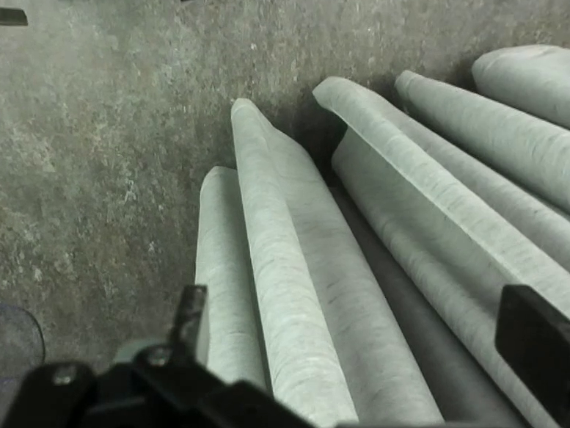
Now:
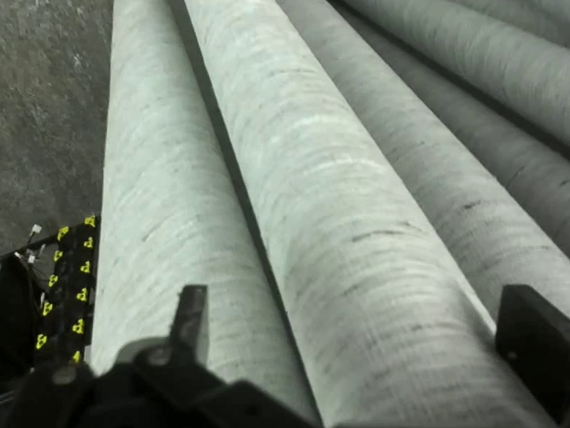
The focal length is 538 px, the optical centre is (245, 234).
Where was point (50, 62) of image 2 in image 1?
[128, 246]
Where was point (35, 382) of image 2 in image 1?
on the gripper
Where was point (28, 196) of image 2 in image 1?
[86, 359]
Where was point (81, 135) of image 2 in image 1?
[144, 309]
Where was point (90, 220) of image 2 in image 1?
hidden
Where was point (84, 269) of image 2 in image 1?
out of view
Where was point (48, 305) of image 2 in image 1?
out of view
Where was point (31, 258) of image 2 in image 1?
hidden
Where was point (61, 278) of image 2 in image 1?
out of view
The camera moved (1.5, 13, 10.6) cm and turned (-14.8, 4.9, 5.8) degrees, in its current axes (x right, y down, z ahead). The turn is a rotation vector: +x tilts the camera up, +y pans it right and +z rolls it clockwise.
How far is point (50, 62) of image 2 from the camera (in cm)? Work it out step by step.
In image 1: (128, 246)
Lens distortion: small
Without the rotation = (128, 246) rotated by (14.8, -4.9, -5.8) degrees = (70, 118)
Shift in y = 118 - 62 = 56 px
Pixels from centre = 118 - 234 = -116 px
Depth = (focal length * move down - pixels from centre * move ahead) / shift = (538 * 13 - (-116) * 10.6) / 56 = (6994 - (-1229.6)) / 56 = 8223.6 / 56 = 146.8 cm
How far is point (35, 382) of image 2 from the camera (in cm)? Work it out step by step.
In image 1: it moves with the camera, so can't triangulate
Depth by eye ≈ 10.6 cm
